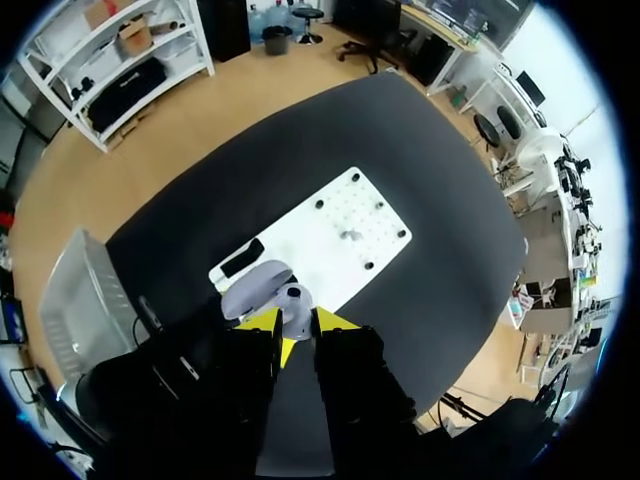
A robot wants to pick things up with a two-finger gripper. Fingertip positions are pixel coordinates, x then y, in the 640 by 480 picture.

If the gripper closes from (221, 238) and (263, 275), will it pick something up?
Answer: No

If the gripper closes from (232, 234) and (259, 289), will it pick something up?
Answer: No

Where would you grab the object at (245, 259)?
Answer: [[220, 277], [271, 245]]

